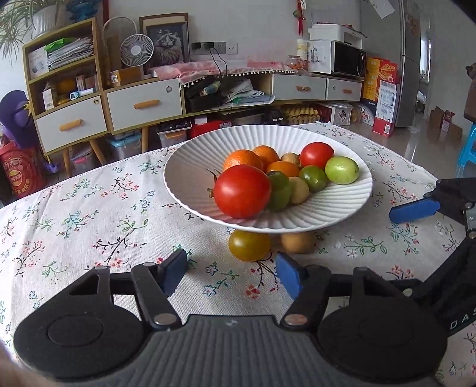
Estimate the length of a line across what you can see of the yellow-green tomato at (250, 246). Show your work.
True span ≈ 3.1 cm
Opposite edges: (228, 243), (269, 249)
Span in the image = √((269 - 228)² + (249 - 243)²) = 41 px
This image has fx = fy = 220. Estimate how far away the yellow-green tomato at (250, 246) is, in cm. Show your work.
Distance = focal length · true span / span in the image = 220 · 3.1 / 41 = 16.6 cm
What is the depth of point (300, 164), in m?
0.230
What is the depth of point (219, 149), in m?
0.275
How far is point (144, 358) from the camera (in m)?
0.042
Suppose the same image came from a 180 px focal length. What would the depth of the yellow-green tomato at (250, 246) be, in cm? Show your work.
Distance = focal length · true span / span in the image = 180 · 3.1 / 41 = 13.6 cm
